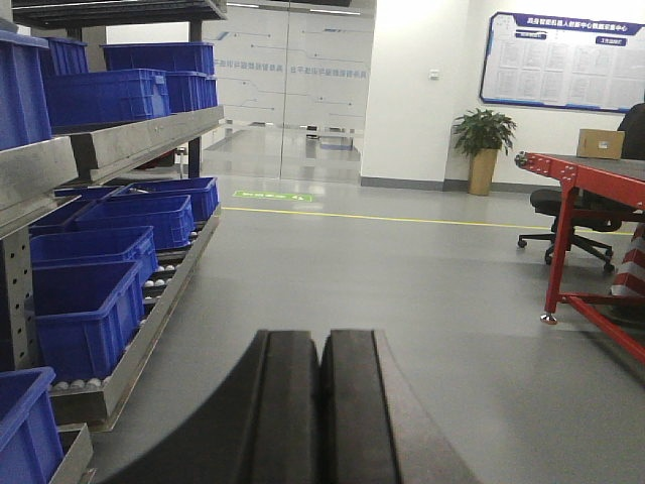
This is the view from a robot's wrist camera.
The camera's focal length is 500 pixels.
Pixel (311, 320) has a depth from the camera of 227.0 centimetres.
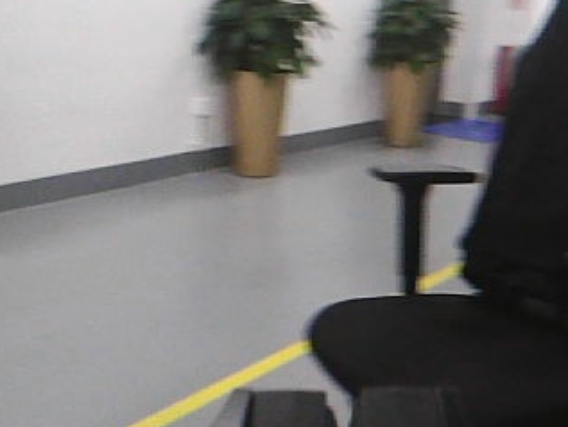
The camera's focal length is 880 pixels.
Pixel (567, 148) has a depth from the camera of 154.4 centimetres.
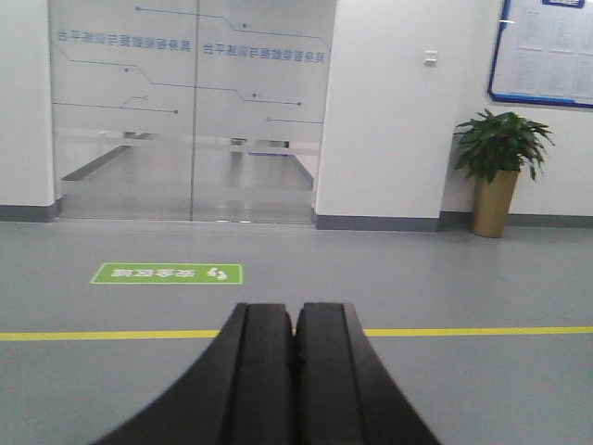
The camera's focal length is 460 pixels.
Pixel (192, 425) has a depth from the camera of 8.0 centimetres.
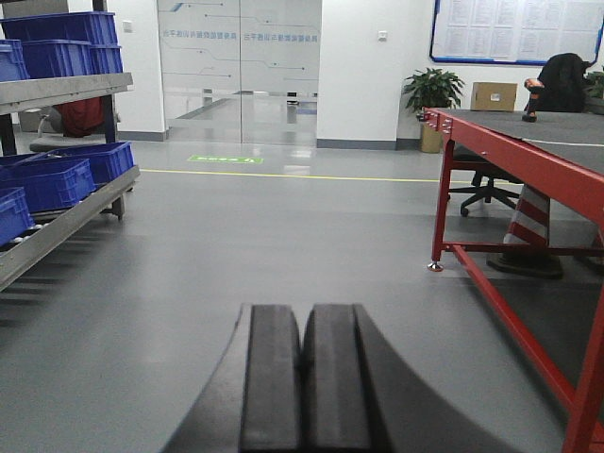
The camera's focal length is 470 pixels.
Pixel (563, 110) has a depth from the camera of 309.1 centimetres.
